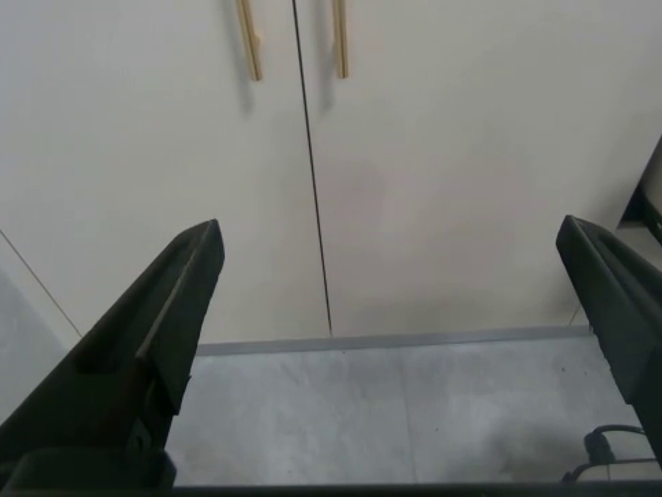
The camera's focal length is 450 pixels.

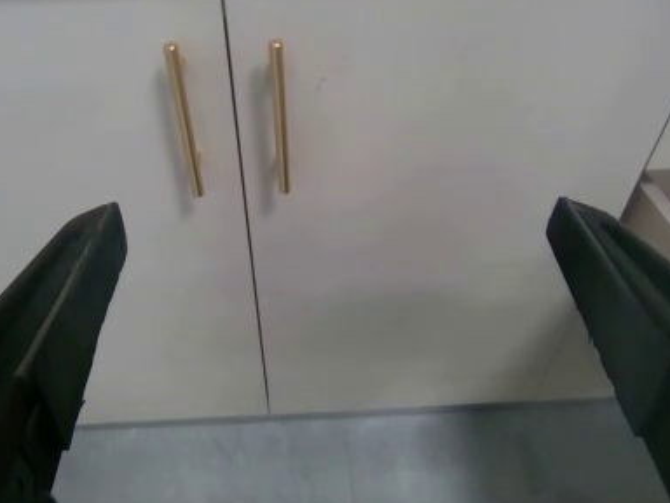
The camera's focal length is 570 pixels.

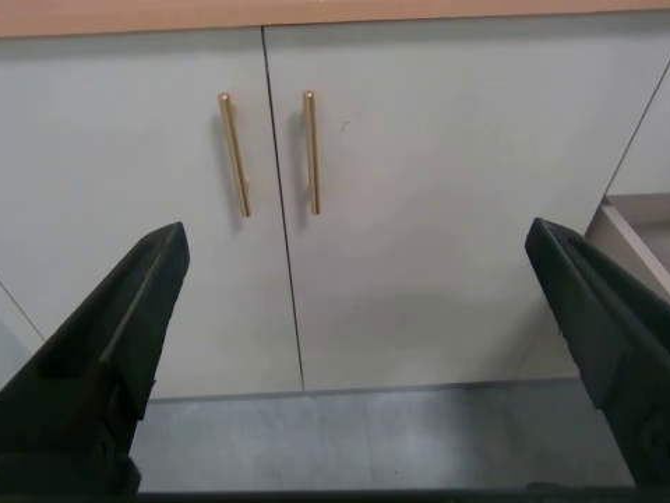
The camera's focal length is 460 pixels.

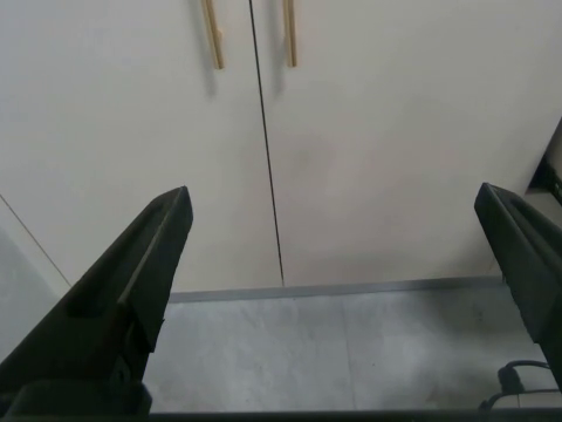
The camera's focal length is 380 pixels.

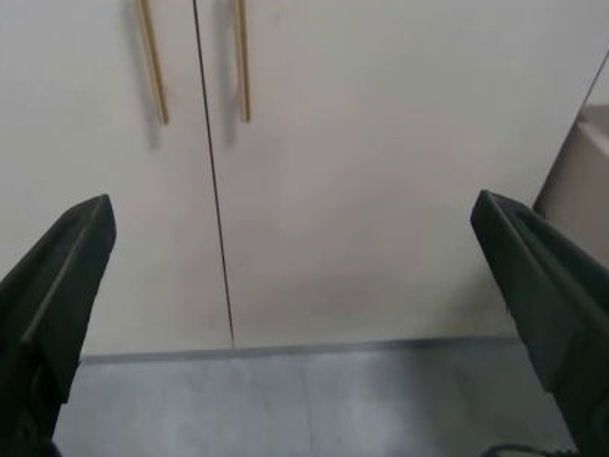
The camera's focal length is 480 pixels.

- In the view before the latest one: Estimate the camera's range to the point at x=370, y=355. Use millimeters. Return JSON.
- {"result_mm": 723}
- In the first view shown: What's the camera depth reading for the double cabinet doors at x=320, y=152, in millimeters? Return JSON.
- {"result_mm": 486}
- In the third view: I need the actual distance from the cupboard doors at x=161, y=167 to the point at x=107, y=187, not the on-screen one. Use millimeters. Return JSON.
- {"result_mm": 69}
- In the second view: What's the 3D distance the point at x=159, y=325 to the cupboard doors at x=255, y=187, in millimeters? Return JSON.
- {"result_mm": 235}
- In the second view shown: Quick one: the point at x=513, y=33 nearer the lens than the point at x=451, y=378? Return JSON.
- {"result": true}
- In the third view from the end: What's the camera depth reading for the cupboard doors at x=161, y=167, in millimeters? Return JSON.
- {"result_mm": 478}
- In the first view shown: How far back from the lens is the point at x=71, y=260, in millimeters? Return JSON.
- {"result_mm": 593}
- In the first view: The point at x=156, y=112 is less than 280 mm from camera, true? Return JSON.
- {"result": false}
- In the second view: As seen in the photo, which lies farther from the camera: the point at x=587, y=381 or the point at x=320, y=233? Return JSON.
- {"result": "point at x=587, y=381"}
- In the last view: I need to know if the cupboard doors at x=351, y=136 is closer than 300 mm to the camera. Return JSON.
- {"result": false}
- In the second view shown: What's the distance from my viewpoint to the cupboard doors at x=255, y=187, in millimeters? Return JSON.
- {"result_mm": 528}
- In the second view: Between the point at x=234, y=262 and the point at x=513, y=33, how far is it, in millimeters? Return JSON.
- {"result_mm": 339}
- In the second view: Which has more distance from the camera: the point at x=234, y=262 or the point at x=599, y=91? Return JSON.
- {"result": "point at x=234, y=262"}
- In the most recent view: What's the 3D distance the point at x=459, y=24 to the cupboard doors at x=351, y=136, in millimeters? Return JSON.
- {"result_mm": 142}
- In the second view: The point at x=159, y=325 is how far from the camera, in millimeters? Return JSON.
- {"result_mm": 656}
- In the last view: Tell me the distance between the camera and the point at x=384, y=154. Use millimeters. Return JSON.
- {"result_mm": 537}
